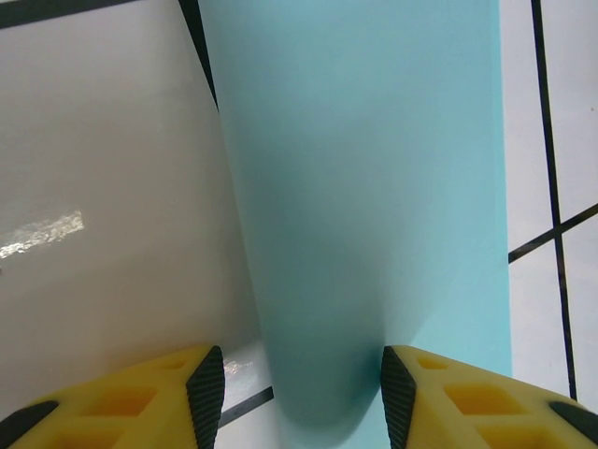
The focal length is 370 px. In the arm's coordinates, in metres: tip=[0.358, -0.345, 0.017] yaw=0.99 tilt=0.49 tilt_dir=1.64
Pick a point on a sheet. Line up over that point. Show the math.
Sheet: at (374, 187)
Spot straight below the gripper: (295, 352)
Error right in the picture ≈ 0.022 m
Error up in the picture ≈ 0.042 m
Picture right, in the arm's axes = (cos(yaw), sin(yaw)) = (cos(0.99), sin(0.99)) = (0.549, 0.836)
Picture up, in the arm's axes = (-sin(yaw), cos(yaw)) = (-0.836, 0.549)
Move = error right × picture right + error up × picture up = 0.022 × (0.549, 0.836) + 0.042 × (-0.836, 0.549) = (-0.023, 0.041) m
Target = tip + move = (0.358, -0.345) + (-0.023, 0.041) = (0.335, -0.304) m
Distance to move = √((-0.023)² + 0.041²) = 0.047 m
Lined up to begin with (within 0.02 m)? 0.047 ≥ 0.02, so no
